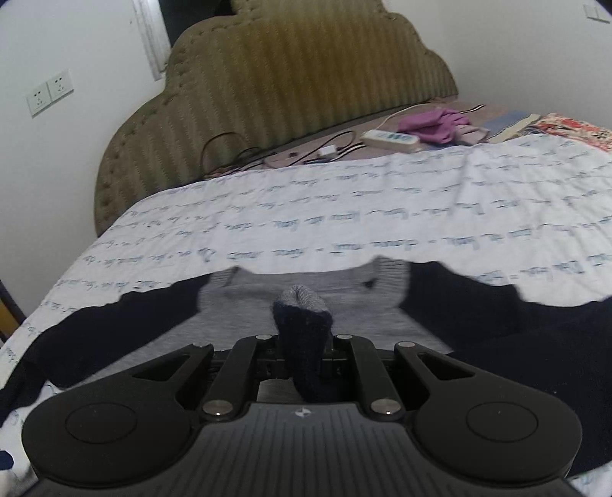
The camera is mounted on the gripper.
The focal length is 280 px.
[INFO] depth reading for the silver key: Not in the image
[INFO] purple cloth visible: Yes
